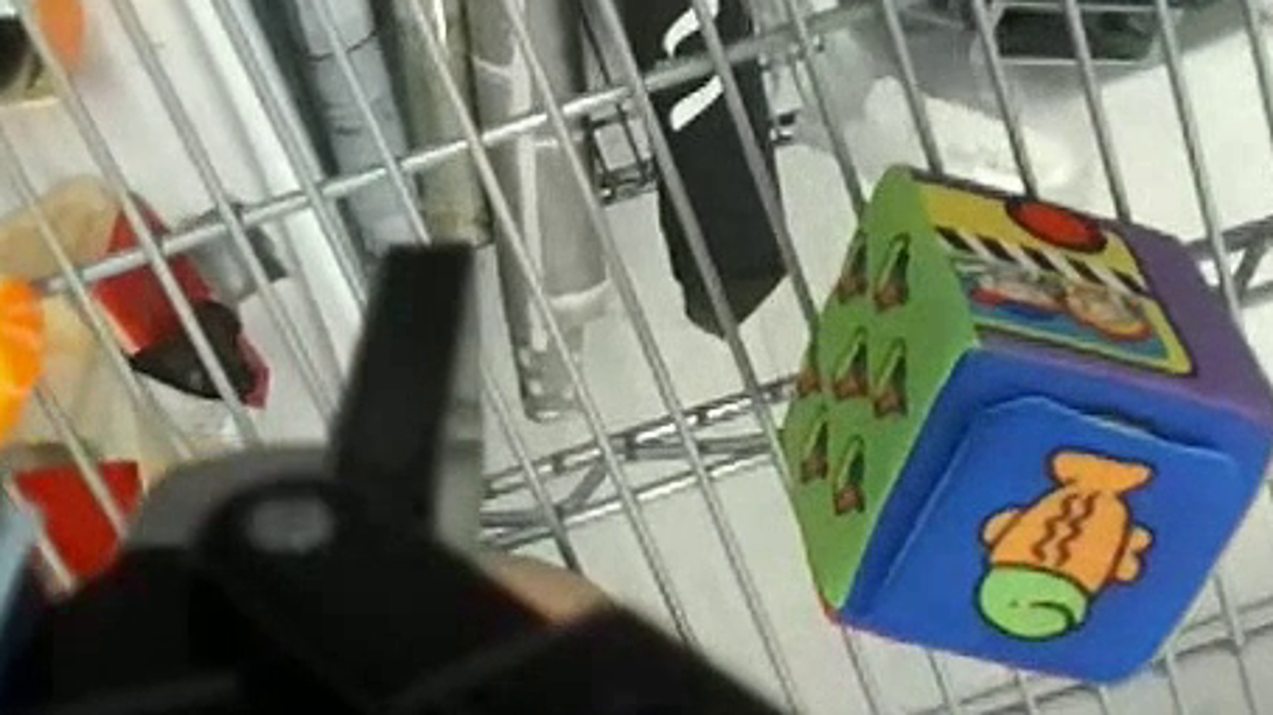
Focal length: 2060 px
check: width of the toy box at (1036, 410) < 6 centimetres? Yes or no?
Answer:
no
